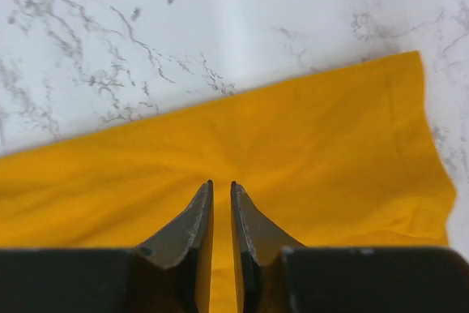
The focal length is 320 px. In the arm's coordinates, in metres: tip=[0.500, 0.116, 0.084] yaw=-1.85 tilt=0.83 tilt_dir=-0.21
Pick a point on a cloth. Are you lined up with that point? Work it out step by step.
Cloth: pixel (330, 152)
Going straight down, the gripper lands at: (229, 173)
Offset right in the image ≈ 0.068 m
Offset up in the image ≈ 0.014 m
Image right, in the arm's axes = (cos(yaw), sin(yaw)) = (cos(-1.85), sin(-1.85)) = (-0.276, -0.961)
Image up, in the arm's axes = (-sin(yaw), cos(yaw)) = (0.961, -0.276)
Move = offset right × image right + offset up × image up = 0.068 × (-0.276, -0.961) + 0.014 × (0.961, -0.276) = (-0.005, -0.069) m
Goal = tip + move = (0.500, 0.116) + (-0.005, -0.069) = (0.495, 0.047) m
Length of the move = √((-0.005)² + (-0.069)²) = 0.069 m
Lined up (within 0.02 m)? 0.069 ≥ 0.02, so no
